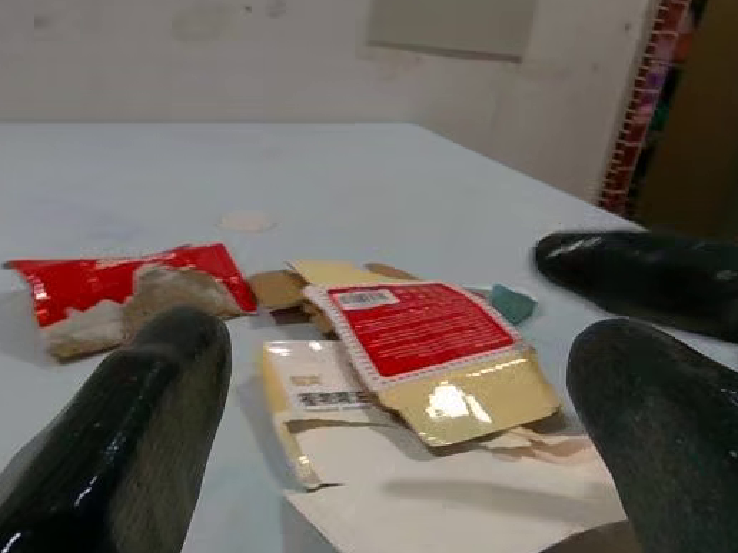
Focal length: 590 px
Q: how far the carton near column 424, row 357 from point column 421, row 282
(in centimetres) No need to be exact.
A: approx 8 cm
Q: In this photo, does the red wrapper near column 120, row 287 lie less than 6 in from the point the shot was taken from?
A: no
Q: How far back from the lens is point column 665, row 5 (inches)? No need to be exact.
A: Roughly 41 in.
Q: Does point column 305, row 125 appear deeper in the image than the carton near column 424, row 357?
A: yes
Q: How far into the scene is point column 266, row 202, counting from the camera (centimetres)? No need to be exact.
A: The camera is 52 cm from point column 266, row 202.
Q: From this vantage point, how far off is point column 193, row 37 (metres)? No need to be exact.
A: Somewhere near 0.83 m.
